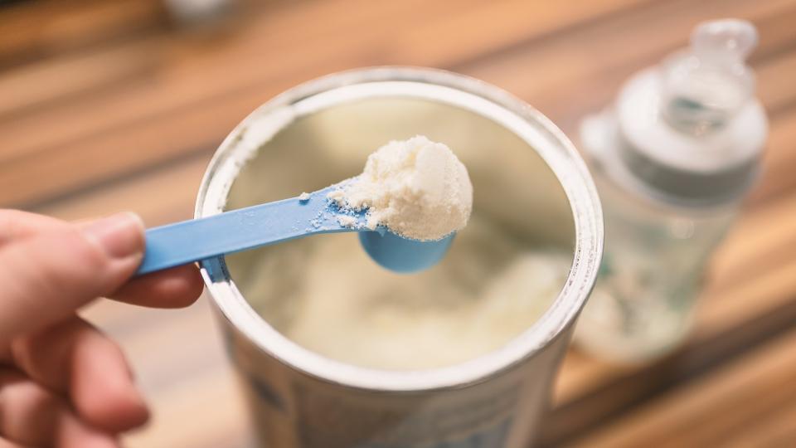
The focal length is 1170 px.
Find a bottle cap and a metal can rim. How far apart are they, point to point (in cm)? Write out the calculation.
Bottle cap: pixel (696, 119), depth ≈ 44.1 cm
Metal can rim: pixel (447, 375), depth ≈ 31.9 cm
Offset in the image plane ≈ 12.7 cm
Depth offset = 44.1 − 31.9 = 12.2 cm
Distance = √(offset in the image plane² + depth offset²) = √(12.7² + 12.2²) = 17.6 cm
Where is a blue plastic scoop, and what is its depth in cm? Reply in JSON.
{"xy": [283, 231], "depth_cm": 34.0}
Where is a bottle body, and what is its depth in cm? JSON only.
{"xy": [670, 188], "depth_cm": 44.3}
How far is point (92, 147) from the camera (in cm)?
57.1
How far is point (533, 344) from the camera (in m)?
0.32
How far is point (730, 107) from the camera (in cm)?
43.8
